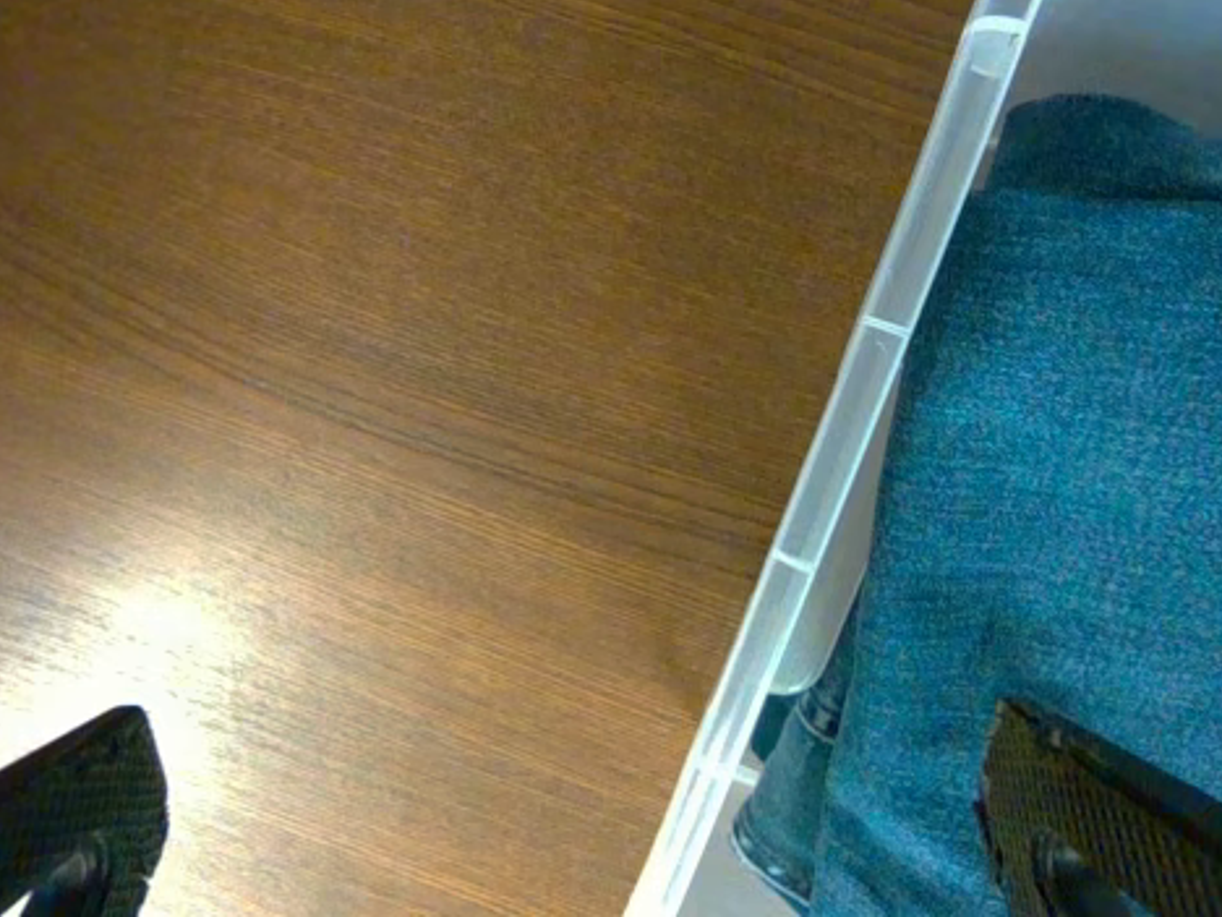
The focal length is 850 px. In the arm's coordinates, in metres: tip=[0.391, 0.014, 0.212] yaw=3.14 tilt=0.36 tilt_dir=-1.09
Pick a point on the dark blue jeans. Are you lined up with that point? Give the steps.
Dark blue jeans: pixel (1142, 565)
Spot straight below the gripper: (680, 461)
Error right in the picture ~ 0.102 m
Error up in the picture ~ 0.000 m
Picture right, in the arm's axes = (cos(yaw), sin(yaw)) = (cos(3.14), sin(3.14)) = (-1.000, 0.002)
Picture up, in the arm's axes = (-sin(yaw), cos(yaw)) = (-0.002, -1.000)
Move = error right * picture right + error up * picture up = 0.102 * (-1.000, 0.002) + 0.000 * (-0.002, -1.000) = (-0.102, 0.000) m
New position = tip + move = (0.391, 0.014) + (-0.102, 0.000) = (0.289, 0.014) m
Length of the move = sqrt((-0.102)**2 + 0.000**2) = 0.102 m
Lined up (within 0.02 m)? 0.102 >= 0.02, so no
